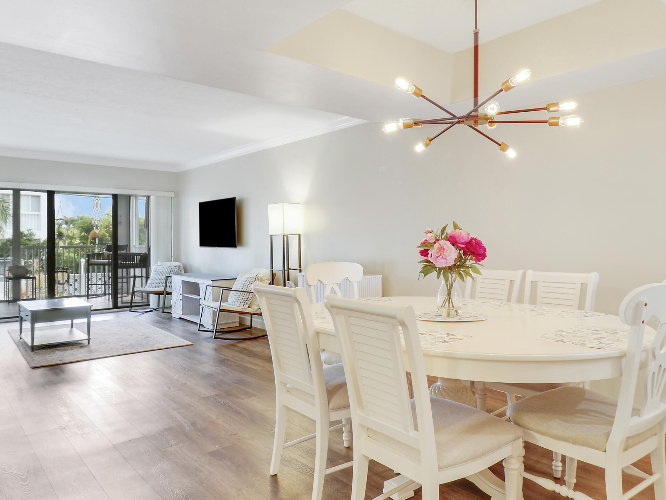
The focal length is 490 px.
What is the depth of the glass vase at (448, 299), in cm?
243.2
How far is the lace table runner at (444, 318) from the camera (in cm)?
233.8
